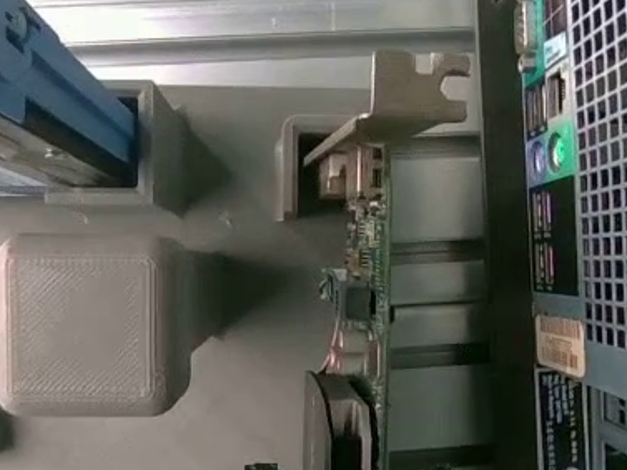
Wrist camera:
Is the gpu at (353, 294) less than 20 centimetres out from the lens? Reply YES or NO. YES
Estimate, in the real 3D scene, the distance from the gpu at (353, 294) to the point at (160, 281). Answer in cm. I get 8 centimetres.
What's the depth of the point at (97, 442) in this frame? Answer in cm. Estimated at 24 centimetres.
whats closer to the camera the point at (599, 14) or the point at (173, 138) The point at (599, 14) is the nearer one.
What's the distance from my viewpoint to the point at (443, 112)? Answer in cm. Depth: 13 centimetres.
